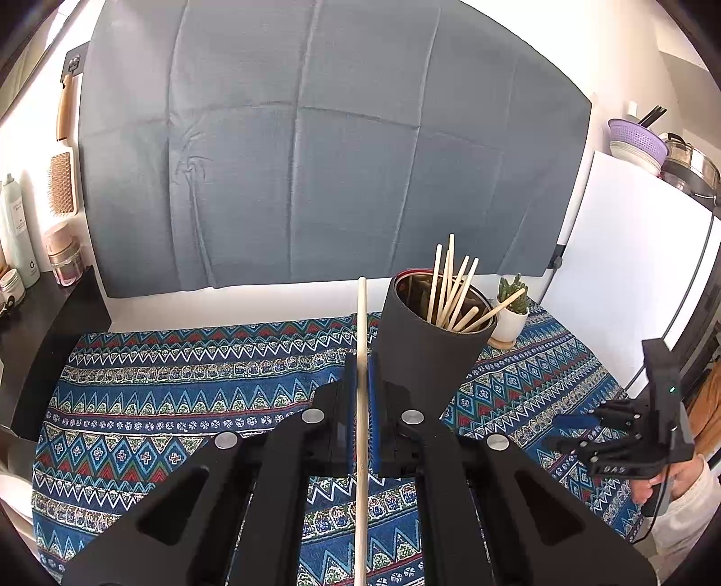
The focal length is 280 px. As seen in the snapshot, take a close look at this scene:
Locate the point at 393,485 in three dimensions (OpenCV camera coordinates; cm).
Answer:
(3.5, 19.7, 23.6)

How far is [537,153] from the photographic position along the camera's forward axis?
0.51 metres

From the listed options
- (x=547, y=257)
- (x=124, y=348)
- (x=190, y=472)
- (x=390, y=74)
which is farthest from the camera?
(x=547, y=257)

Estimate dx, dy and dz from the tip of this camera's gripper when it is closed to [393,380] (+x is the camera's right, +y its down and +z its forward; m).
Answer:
(0.032, 0.047, 0.123)

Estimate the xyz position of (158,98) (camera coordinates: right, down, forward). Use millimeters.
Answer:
(-290, -282, 243)

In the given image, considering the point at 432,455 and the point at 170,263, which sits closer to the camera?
the point at 432,455

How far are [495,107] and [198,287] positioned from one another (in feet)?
2.20

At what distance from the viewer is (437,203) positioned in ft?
1.65

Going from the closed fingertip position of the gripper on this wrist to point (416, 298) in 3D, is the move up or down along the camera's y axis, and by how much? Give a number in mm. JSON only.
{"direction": "up", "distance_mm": 31}

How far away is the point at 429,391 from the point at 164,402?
30.4cm

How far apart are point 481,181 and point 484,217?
0.09 metres

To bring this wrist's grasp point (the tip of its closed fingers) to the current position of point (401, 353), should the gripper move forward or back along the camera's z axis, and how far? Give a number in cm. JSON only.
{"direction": "forward", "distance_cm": 10.5}

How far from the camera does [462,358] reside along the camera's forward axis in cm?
22.2

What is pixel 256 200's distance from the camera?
0.39m

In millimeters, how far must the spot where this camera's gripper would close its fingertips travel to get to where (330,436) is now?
60

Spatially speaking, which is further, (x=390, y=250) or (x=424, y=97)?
(x=390, y=250)

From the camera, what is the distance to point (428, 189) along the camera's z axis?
0.48 metres

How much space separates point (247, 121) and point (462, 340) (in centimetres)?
39.0

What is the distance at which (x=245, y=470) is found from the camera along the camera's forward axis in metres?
0.06

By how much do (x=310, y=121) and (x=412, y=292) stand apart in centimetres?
29.1

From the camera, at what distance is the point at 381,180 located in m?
0.44

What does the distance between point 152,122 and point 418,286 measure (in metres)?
0.44

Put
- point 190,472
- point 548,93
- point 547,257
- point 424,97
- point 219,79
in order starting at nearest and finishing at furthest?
point 190,472 < point 219,79 < point 424,97 < point 548,93 < point 547,257

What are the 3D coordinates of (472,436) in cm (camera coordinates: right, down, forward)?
(14.1, 17.7, 29.4)

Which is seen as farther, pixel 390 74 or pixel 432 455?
pixel 390 74

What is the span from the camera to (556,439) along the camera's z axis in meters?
0.20

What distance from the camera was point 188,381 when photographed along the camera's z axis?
29.3cm
